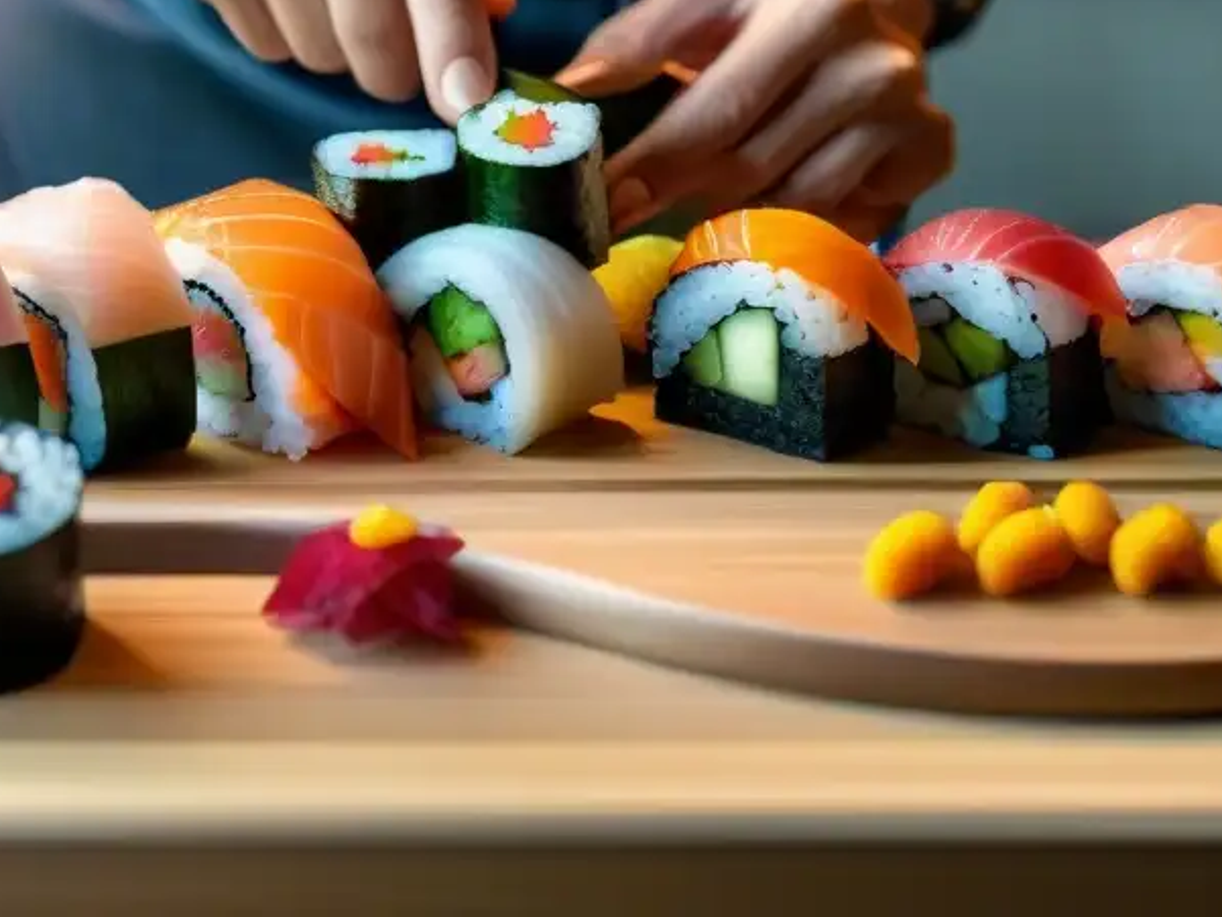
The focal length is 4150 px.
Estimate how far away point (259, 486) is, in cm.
95.8
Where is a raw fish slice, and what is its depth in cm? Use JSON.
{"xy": [308, 297], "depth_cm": 96.9}
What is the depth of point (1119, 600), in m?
0.905
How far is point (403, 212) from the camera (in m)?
1.014
